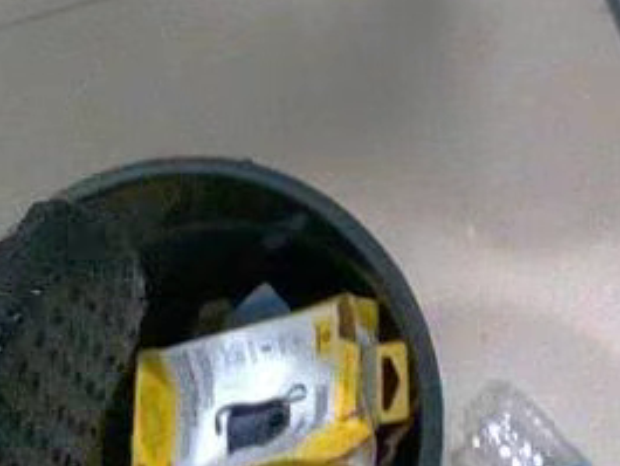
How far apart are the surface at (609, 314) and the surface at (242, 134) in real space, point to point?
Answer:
Approximately 0.307 meters.
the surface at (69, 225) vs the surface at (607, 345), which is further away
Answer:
The surface at (607, 345), by depth.
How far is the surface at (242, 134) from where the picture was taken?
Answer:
Roughly 0.734 meters from the viewpoint.
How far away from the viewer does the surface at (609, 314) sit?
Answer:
I'd say 0.647 meters.
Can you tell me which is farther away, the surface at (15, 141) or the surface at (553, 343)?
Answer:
The surface at (15, 141) is the more distant one.
